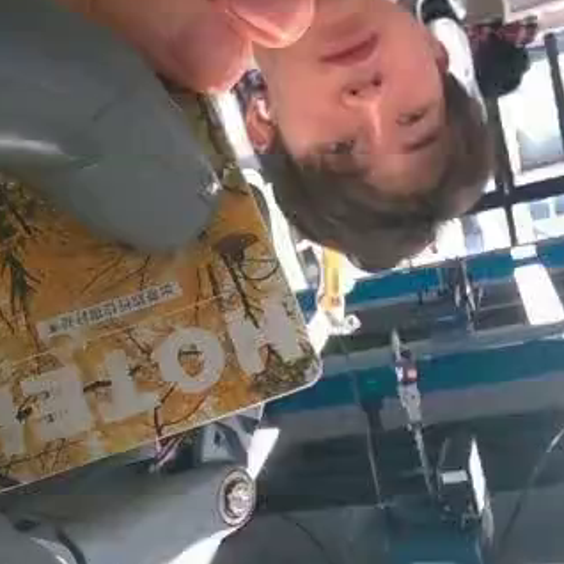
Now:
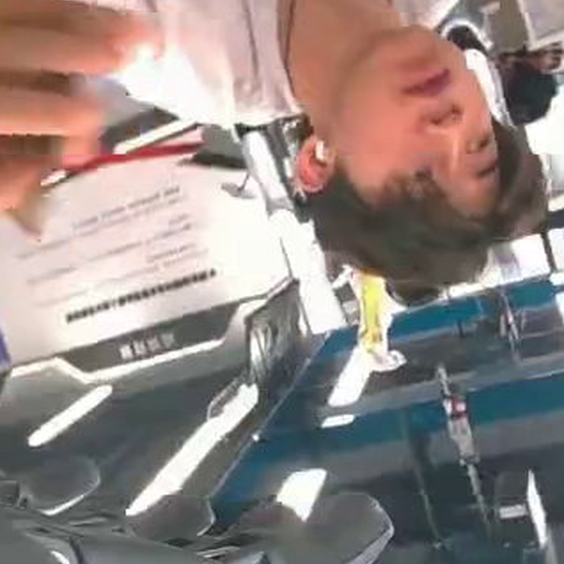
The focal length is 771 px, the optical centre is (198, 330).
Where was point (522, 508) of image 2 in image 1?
[463, 474]
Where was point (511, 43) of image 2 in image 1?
[487, 14]
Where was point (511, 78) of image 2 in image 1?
[484, 50]
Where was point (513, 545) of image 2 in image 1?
[452, 509]
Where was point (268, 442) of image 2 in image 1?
hidden
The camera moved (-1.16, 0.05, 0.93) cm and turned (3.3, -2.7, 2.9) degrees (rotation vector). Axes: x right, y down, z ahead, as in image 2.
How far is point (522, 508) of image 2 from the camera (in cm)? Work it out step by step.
In image 1: (463, 474)
Lens distortion: small
Corrected for the turn = (463, 474) rotated by (-3.3, 2.7, -2.9) degrees = (516, 508)
Shift in x = 516 - 522 = -6 px, too small to triangulate
Depth by eye ≈ 191.4 cm
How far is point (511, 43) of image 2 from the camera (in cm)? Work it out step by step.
In image 1: (487, 14)
Lens distortion: small
Corrected for the turn = (487, 14) rotated by (-3.3, 2.7, -2.9) degrees = (507, 45)
Shift in x = 507 - 511 = -4 px, too small to triangulate
Depth by eye ≈ 238.2 cm
